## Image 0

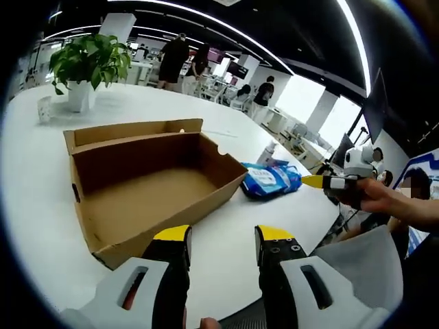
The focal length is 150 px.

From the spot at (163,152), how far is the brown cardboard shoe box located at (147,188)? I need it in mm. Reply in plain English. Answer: The estimated distance from the brown cardboard shoe box located at (147,188) to the spot at (163,152) is 84 mm.
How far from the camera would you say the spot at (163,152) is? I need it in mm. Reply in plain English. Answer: From the lens, the spot at (163,152) is about 288 mm away.
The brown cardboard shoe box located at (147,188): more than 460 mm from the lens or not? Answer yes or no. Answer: No.
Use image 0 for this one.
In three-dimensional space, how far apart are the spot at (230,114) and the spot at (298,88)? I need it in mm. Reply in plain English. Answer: A string stretched from the spot at (230,114) to the spot at (298,88) would measure 5331 mm.
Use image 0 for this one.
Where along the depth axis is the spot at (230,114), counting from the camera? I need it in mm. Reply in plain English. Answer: The depth of the spot at (230,114) is 1025 mm.
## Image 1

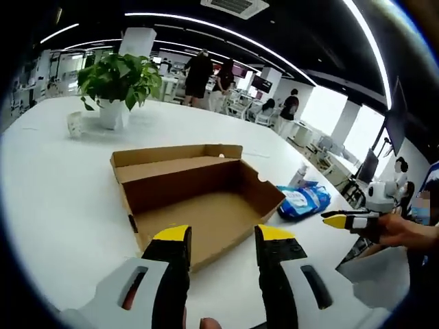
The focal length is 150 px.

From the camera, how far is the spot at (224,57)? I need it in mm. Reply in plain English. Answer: The spot at (224,57) appears at a camera distance of 5400 mm.
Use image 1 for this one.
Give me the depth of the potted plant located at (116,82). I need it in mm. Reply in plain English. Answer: The image puts the potted plant located at (116,82) at a depth of 306 mm.
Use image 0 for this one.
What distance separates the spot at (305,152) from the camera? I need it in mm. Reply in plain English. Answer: Judging by eye, the spot at (305,152) is 2385 mm from the camera.
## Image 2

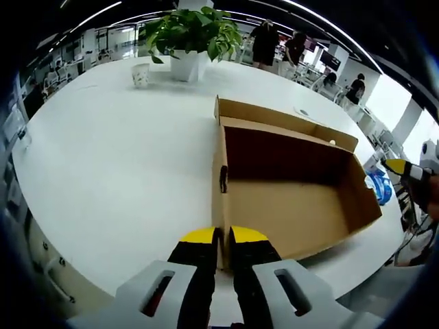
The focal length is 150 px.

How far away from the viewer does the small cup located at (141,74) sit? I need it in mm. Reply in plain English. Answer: Measured from the camera, the small cup located at (141,74) is 353 mm away.
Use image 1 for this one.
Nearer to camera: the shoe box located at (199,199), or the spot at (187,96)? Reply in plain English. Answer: Checking the shoe box located at (199,199) against the spot at (187,96), the one with less depth is the shoe box located at (199,199).
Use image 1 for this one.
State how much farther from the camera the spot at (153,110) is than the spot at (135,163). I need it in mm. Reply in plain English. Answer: The depth offset of the spot at (153,110) relative to the spot at (135,163) is 406 mm.
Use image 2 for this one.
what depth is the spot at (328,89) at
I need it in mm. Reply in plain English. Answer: Measured from the camera, the spot at (328,89) is 2276 mm away.
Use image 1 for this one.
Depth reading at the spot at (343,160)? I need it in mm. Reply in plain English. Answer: The spot at (343,160) has a depth from the camera of 2010 mm.
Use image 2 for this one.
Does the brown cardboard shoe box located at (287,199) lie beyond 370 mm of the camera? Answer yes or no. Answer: No.
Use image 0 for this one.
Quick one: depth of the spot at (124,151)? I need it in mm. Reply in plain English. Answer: Measured from the camera, the spot at (124,151) is 209 mm away.
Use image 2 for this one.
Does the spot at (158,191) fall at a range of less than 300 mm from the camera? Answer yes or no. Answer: Yes.
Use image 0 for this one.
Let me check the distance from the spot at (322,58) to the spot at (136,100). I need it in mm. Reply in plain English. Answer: The distance of the spot at (322,58) from the spot at (136,100) is about 4509 mm.
